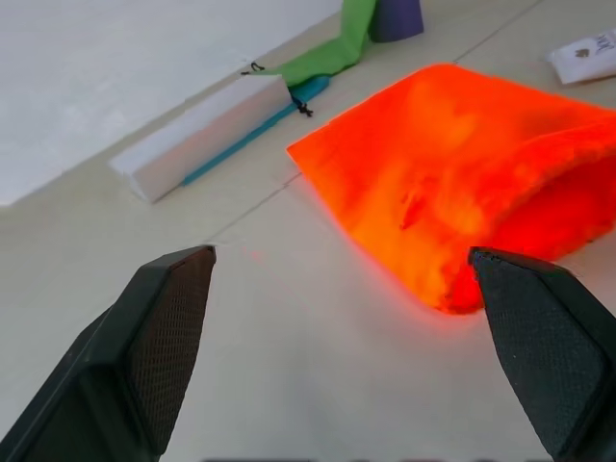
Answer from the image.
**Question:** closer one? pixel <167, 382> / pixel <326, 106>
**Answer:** pixel <167, 382>

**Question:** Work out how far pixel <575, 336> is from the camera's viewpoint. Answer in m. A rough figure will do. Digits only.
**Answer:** 0.06

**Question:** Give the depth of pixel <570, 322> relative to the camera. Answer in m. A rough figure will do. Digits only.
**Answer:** 0.06

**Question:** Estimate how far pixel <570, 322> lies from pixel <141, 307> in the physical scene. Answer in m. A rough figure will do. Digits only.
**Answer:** 0.07

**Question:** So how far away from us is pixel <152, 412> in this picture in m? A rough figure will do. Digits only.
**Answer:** 0.06

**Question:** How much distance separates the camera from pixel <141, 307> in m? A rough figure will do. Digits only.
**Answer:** 0.07

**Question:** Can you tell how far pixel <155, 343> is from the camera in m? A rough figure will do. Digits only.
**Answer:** 0.07

